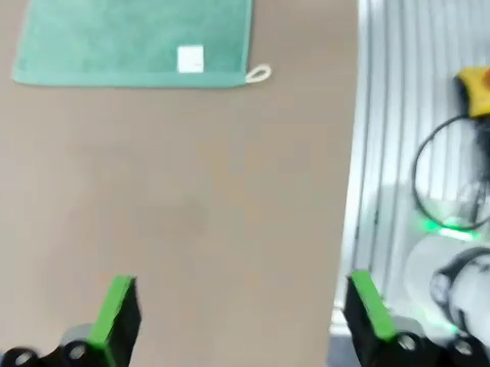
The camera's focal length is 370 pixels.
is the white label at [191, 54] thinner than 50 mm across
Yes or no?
Yes
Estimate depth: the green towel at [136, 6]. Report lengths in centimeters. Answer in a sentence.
From the viewpoint of this photo, the green towel at [136, 6] is 44.9 cm away.
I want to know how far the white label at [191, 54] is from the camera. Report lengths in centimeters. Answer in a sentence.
Looking through the camera, the white label at [191, 54] is about 44.3 cm away.
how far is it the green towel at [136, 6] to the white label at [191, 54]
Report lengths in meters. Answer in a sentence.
The green towel at [136, 6] and the white label at [191, 54] sit about 0.110 m from each other.
